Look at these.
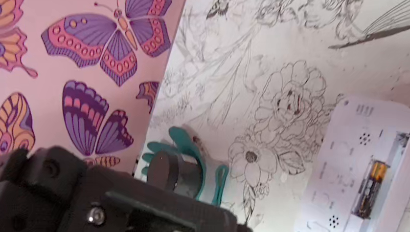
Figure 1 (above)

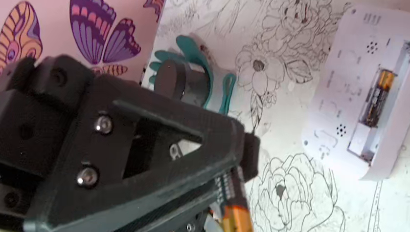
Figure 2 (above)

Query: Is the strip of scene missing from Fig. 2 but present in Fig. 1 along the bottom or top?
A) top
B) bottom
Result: A
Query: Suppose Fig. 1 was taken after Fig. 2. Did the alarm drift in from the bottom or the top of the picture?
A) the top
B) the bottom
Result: A
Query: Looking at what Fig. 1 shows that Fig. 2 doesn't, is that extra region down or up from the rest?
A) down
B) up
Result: B
